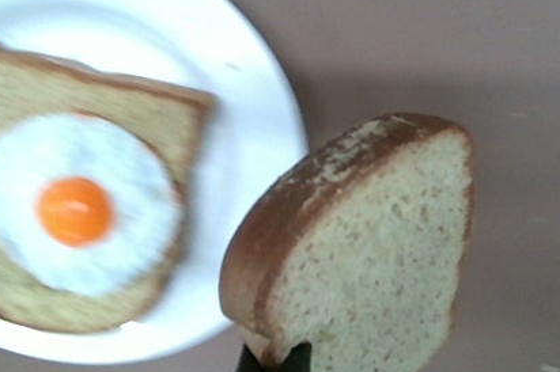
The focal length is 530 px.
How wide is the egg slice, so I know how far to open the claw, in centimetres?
about 8.9 cm
